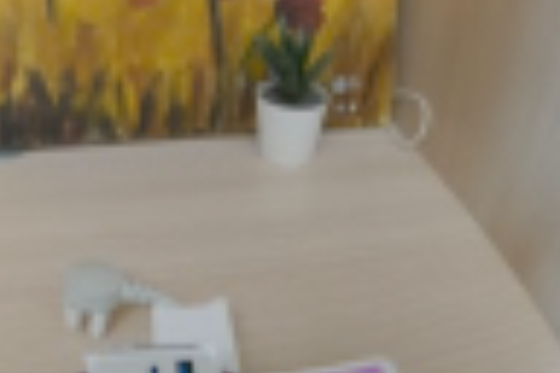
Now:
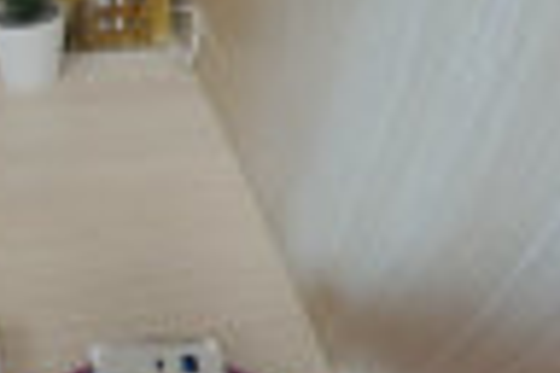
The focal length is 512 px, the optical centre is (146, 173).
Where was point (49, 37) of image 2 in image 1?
[314, 119]
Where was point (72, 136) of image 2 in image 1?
[350, 207]
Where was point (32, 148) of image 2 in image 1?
[320, 217]
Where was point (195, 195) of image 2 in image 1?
[460, 251]
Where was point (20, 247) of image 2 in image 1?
[349, 302]
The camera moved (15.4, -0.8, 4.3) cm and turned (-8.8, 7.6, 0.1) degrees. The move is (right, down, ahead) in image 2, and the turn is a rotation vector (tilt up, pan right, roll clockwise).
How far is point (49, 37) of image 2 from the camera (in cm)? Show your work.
Match in image 1: (314, 119)
Lens distortion: too large to triangulate
Depth by eye ≈ 35.0 cm
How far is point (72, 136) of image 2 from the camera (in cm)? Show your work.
Match in image 1: (350, 207)
Lens distortion: too large to triangulate
Depth by eye ≈ 33.9 cm
